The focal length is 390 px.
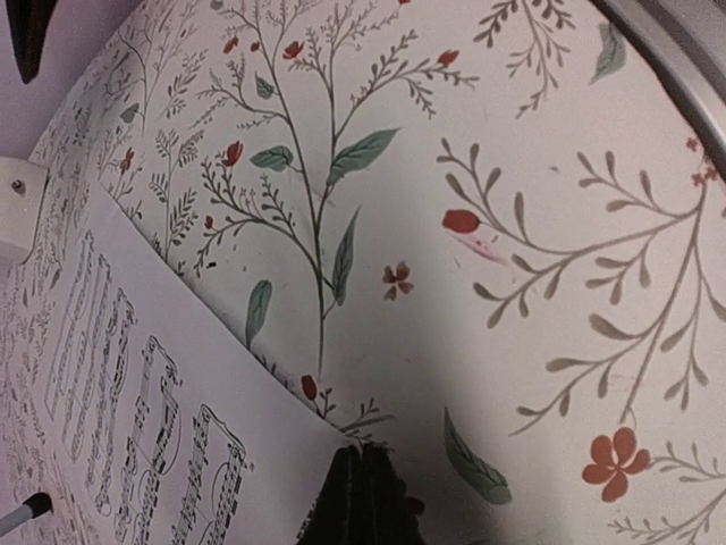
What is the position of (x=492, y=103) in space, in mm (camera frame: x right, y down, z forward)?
(42, -51, 109)

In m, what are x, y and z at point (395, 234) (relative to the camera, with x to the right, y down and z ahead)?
(0.011, -0.010, 0.117)

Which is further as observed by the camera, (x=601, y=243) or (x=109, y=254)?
(x=109, y=254)

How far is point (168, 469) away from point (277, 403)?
0.262ft

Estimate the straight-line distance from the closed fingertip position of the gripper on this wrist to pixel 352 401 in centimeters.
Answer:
2.2

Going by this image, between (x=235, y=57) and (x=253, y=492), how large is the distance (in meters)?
0.21

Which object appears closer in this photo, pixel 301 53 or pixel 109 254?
pixel 301 53

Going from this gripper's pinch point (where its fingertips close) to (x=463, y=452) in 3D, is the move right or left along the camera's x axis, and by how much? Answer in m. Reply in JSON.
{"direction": "right", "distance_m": 0.028}

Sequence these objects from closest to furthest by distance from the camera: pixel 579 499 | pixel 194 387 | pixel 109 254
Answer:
pixel 579 499
pixel 194 387
pixel 109 254

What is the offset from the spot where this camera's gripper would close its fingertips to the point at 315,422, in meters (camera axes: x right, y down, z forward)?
(-0.014, -0.002, 0.022)

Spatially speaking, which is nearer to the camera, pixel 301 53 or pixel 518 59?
pixel 518 59

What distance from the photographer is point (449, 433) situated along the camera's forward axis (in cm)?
9.7

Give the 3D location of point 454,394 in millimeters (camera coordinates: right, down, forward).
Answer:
(26, 34, 99)

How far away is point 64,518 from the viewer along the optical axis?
209 mm

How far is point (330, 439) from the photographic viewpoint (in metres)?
0.11

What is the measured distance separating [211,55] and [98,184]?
13.3 centimetres

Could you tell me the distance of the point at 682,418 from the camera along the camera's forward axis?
6.8 cm

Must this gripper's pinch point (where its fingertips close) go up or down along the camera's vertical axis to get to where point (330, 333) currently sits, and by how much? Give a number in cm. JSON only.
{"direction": "up", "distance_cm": 3.1}

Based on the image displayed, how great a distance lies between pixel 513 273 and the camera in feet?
0.32

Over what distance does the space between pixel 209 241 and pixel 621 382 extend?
15.7cm

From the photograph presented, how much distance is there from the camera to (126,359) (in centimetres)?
17.5

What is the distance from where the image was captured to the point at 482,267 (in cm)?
10.2

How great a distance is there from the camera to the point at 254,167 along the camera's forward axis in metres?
0.15

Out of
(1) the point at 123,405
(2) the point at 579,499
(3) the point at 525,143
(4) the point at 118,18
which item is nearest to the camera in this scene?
(2) the point at 579,499

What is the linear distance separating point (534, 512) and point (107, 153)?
1.068ft

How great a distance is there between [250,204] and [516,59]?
0.11 metres

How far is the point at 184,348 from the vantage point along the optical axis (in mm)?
152
